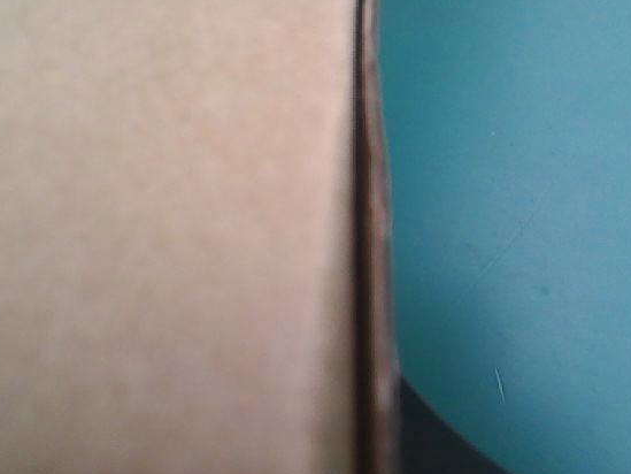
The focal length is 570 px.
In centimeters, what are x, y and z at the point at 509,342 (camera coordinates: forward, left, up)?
(20.4, -6.8, -3.7)

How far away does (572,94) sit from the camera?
220 mm

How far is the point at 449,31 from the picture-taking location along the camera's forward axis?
244mm

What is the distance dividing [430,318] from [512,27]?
0.126 metres

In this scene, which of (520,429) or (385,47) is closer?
(520,429)

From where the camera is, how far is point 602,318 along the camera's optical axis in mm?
197

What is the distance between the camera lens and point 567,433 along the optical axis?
0.191m

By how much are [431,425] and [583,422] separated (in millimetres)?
137

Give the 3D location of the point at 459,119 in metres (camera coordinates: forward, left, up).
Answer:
(0.232, -0.059, 0.049)

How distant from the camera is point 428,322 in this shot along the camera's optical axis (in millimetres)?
214

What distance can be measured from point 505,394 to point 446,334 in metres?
0.027

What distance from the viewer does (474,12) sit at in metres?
0.243

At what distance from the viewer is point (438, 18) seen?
0.247 metres

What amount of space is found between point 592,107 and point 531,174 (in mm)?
35

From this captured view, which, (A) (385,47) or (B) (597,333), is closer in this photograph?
(B) (597,333)

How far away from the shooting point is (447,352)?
8.24 inches

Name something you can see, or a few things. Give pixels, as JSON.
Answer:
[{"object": "box", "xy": [141, 230]}]
